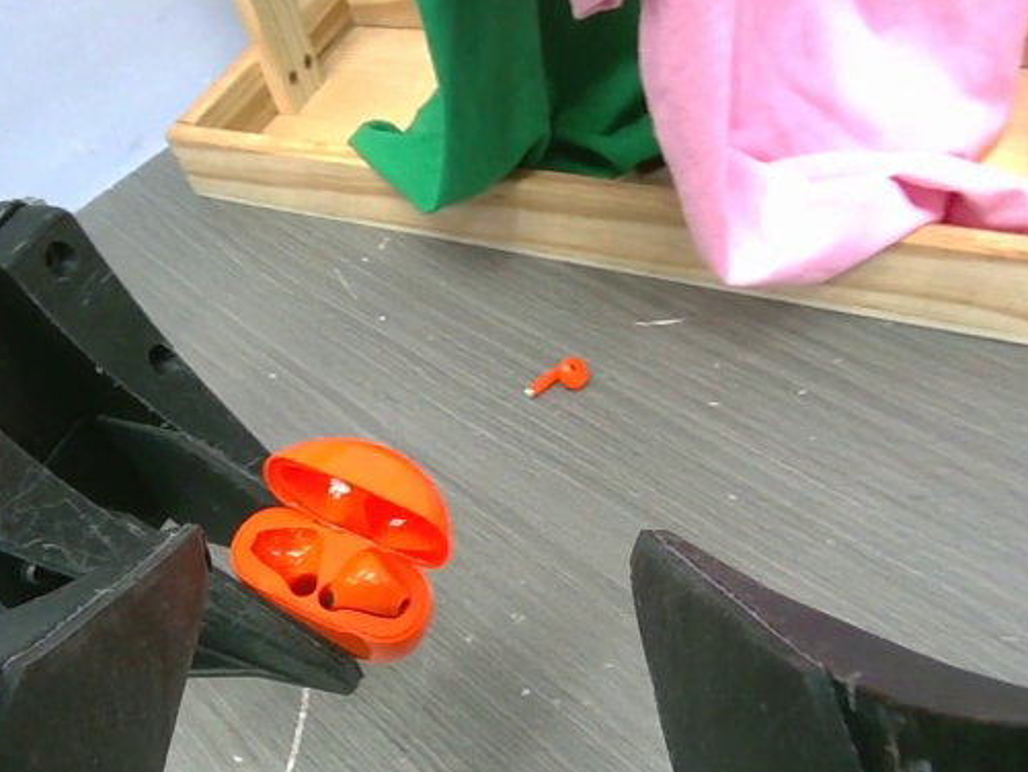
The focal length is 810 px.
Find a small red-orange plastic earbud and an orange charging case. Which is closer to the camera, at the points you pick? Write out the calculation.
Small red-orange plastic earbud: pixel (573, 374), depth ~ 41.6 cm
Orange charging case: pixel (337, 555), depth ~ 18.5 cm
Compare the depths: 18.5 < 41.6
Closer: orange charging case
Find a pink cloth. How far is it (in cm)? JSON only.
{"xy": [829, 87], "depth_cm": 39.8}
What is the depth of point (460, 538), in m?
0.386
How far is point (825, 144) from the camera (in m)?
0.406
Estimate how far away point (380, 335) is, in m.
0.473
